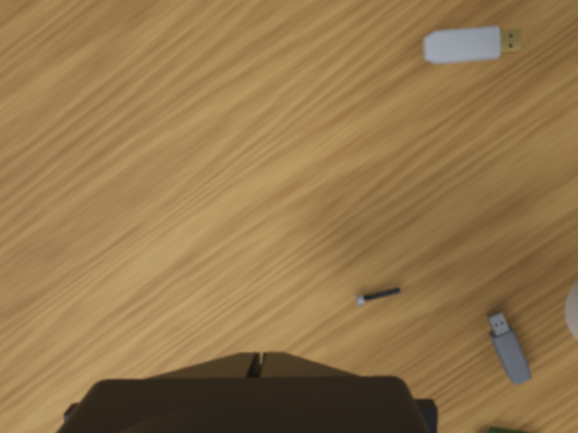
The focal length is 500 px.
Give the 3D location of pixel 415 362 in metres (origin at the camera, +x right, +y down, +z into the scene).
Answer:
(0.076, 0.088, 0.301)

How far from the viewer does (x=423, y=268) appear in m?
0.292

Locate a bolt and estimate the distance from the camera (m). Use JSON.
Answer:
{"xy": [375, 295], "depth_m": 0.289}

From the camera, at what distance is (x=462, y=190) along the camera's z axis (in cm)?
28.6

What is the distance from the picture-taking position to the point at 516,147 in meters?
0.283

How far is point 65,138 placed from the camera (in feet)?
0.906

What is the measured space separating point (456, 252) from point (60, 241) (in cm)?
22.9

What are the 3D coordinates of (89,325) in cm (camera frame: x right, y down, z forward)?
(-11.7, 6.4, 29.2)

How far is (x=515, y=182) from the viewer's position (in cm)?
28.6

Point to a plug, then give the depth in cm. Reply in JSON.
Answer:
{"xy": [508, 348], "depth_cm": 29.0}

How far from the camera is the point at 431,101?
0.278 m

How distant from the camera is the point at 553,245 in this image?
292mm

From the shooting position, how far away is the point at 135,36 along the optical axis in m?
0.269
